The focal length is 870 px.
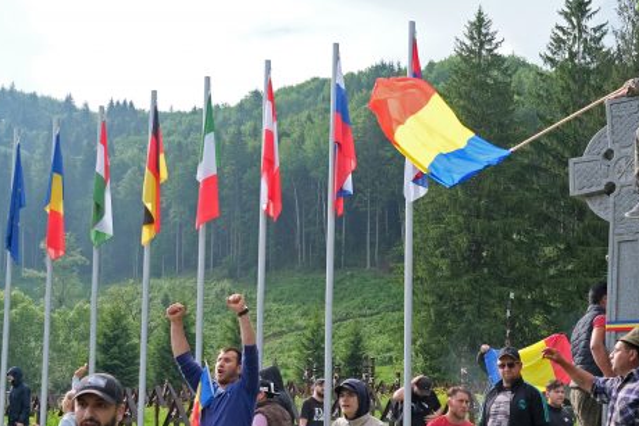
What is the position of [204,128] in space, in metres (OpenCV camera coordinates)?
(-1.51, -1.11, 12.09)

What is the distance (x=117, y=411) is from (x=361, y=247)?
230ft

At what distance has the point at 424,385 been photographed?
1158cm

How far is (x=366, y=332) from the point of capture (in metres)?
57.8

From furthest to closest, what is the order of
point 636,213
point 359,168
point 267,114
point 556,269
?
point 359,168 → point 556,269 → point 267,114 → point 636,213

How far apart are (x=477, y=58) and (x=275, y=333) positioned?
33.1 m

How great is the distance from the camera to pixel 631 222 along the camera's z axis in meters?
6.61

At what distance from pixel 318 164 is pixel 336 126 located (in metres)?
69.4

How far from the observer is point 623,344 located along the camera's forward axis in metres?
5.45

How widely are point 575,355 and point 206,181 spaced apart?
598cm

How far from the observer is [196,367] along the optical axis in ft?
21.2

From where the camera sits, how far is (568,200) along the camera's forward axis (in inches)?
1460

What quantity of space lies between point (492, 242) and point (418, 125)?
27220 millimetres

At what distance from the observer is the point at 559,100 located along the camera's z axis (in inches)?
1560

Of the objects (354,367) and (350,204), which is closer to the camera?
(354,367)

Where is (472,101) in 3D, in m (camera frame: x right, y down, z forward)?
(6.70, -4.78, 38.05)

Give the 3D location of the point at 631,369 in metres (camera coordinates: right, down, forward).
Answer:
(2.03, 1.01, 5.45)

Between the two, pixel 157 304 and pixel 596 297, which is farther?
pixel 157 304

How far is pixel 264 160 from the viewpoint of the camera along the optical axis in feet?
38.1

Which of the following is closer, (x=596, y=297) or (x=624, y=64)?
(x=596, y=297)

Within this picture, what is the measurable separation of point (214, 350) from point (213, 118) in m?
47.8

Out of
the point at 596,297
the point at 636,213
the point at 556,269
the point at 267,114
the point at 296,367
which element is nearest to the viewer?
the point at 636,213

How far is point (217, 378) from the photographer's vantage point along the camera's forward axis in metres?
6.60
